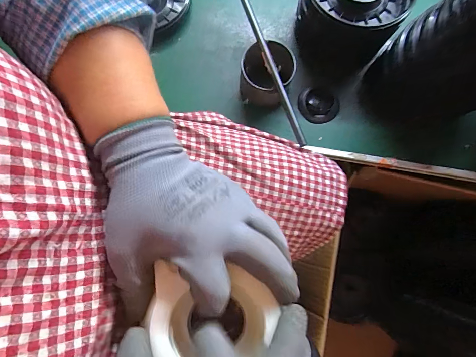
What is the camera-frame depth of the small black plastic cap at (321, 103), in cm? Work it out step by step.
Edge pixels: (297, 105), (339, 105)
Real size parallel to the image plane ≈ 6.4 cm
Size in pixels = 339 - 297 = 42 px
Focal length ≈ 310 px
Distance = focal length × real size / size in pixels = 310 × 6.4 / 42 = 47.2 cm
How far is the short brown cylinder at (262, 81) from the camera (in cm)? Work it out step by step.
Edge pixels: (268, 39), (267, 108)
Real size parallel to the image plane ≈ 9.9 cm
Size in pixels = √((268 - 267)² + (108 - 39)²) = 69 px
Distance = focal length × real size / size in pixels = 310 × 9.9 / 69 = 44.5 cm
